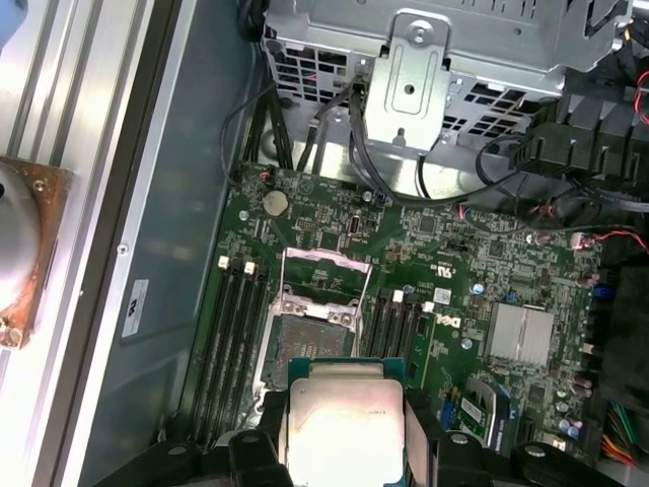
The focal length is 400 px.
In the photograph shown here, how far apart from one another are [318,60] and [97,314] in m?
0.206

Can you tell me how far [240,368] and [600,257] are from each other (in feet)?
0.980

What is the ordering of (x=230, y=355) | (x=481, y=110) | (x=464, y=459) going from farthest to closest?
(x=230, y=355) > (x=481, y=110) > (x=464, y=459)

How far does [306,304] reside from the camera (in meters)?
0.312

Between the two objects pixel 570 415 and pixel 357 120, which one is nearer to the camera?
pixel 357 120

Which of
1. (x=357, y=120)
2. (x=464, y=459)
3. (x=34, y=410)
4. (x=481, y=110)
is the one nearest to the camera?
(x=464, y=459)

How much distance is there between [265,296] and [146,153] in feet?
0.545

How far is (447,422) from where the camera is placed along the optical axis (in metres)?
0.305

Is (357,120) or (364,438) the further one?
(357,120)

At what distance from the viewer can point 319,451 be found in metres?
0.148

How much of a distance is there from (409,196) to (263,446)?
25.9cm

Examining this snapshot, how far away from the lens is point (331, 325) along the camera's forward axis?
0.314 m

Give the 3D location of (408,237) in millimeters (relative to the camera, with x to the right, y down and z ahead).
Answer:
(69, -8, 323)

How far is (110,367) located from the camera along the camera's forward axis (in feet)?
0.637

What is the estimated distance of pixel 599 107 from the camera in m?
0.248

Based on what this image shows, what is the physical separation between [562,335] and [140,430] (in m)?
0.316

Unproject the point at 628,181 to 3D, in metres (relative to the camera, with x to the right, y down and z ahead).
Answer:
(0.195, -0.043, 0.254)

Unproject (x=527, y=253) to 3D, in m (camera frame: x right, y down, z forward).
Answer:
(0.165, 0.004, 0.321)

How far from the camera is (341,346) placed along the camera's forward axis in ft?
1.029

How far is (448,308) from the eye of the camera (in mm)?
318

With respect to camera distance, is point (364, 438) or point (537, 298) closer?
point (364, 438)

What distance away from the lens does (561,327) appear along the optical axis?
0.316m

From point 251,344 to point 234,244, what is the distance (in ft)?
0.265
